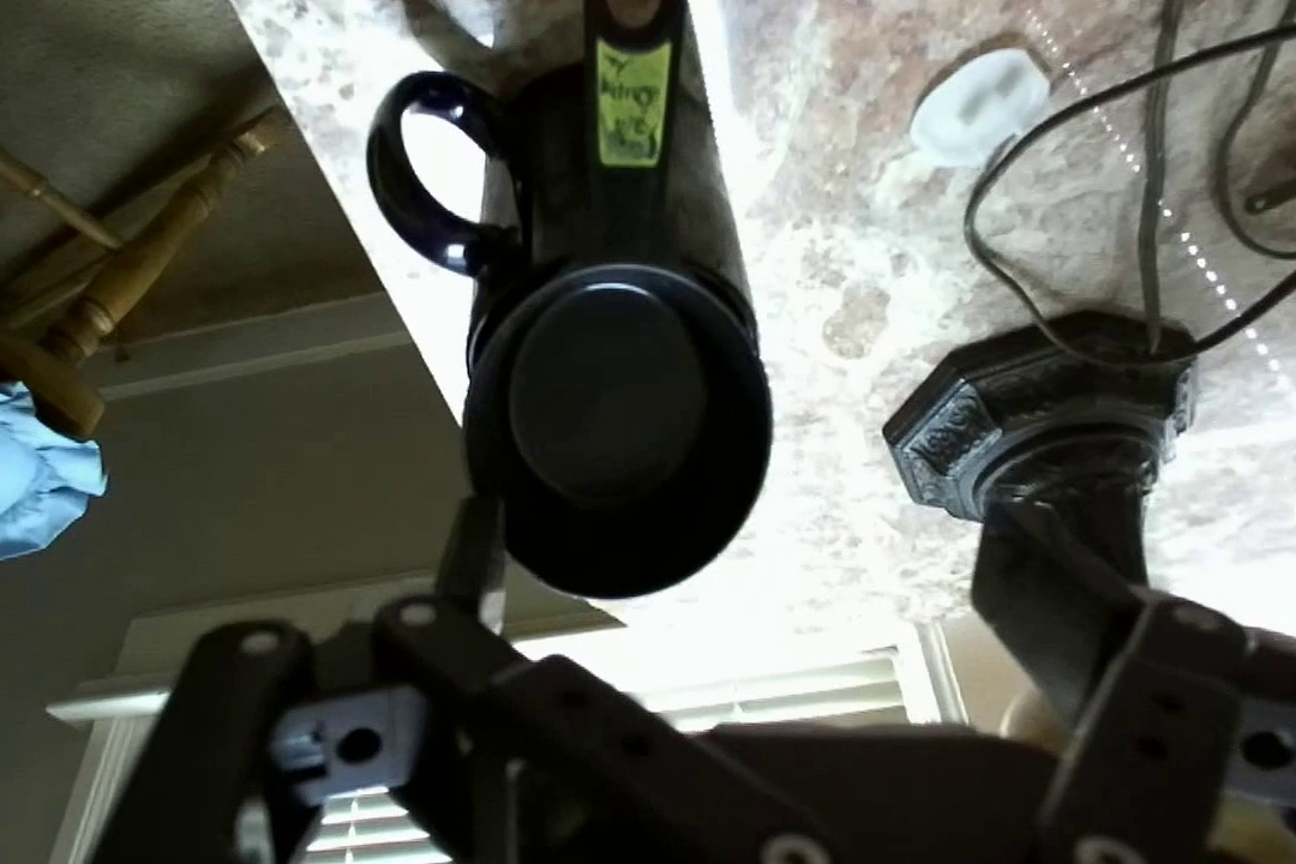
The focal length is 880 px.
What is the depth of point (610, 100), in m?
0.202
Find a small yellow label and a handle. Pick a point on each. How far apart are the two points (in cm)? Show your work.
Small yellow label: pixel (630, 70), depth ≈ 19.6 cm
Handle: pixel (465, 244), depth ≈ 22.9 cm
Offset in the image plane ≈ 5.2 cm
Depth offset = 22.9 - 19.6 = 3.3 cm
Distance = √(offset in the image plane² + depth offset²) = √(5.2² + 3.3²) = 6.2 cm
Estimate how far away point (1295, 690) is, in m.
0.110
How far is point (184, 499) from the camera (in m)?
0.953
